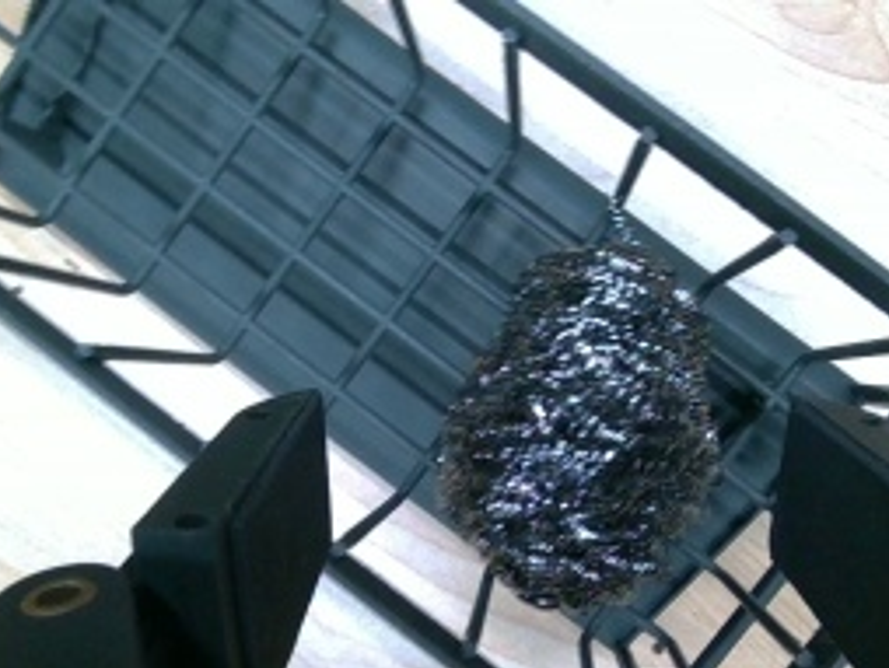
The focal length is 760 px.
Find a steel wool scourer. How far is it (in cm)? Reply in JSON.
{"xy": [582, 428], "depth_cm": 12.6}
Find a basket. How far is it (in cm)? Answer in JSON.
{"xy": [274, 194], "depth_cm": 19.6}
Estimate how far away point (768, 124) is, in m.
0.213
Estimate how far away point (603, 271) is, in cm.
13.6
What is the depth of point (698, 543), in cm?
19.2
